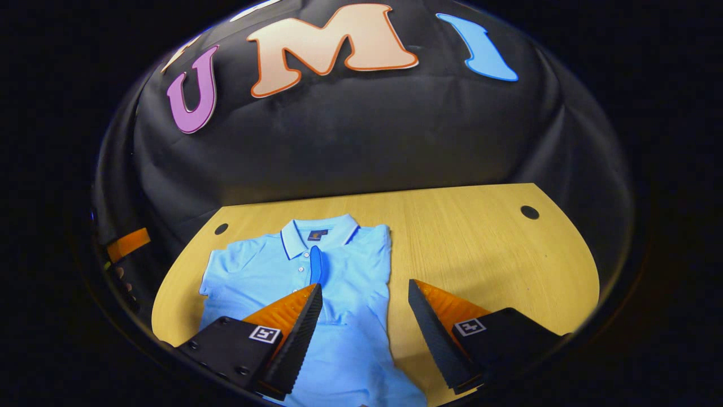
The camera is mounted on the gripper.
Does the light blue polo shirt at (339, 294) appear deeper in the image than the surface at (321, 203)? No
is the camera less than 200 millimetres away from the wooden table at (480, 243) No
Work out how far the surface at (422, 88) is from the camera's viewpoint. 272 millimetres
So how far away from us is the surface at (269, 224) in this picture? 426 millimetres
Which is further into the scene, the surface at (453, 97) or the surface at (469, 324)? The surface at (453, 97)
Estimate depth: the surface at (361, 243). 321 millimetres
